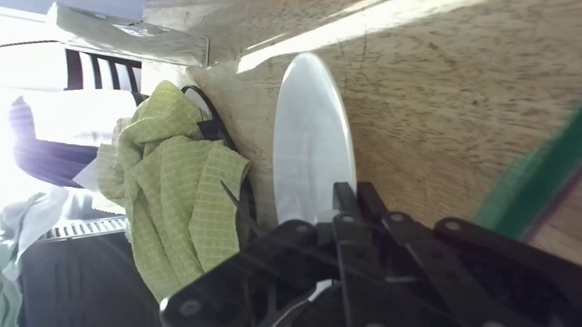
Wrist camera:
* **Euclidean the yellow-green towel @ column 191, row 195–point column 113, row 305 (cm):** 19.9
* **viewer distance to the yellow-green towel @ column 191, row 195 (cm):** 39.5
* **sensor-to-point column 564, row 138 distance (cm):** 14.6
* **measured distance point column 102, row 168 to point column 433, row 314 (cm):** 44.9
